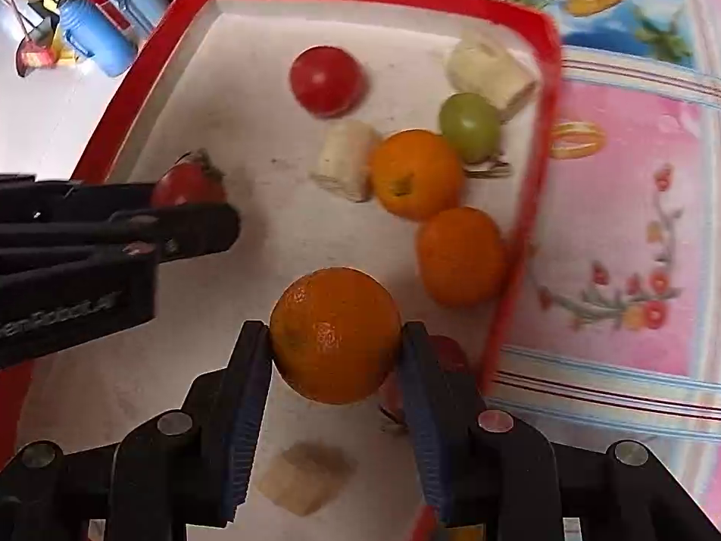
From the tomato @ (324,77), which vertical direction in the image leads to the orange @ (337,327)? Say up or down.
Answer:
down
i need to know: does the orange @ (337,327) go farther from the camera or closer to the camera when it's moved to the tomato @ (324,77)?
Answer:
farther
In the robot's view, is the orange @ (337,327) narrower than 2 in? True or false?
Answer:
True
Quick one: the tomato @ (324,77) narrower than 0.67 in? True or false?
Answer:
False
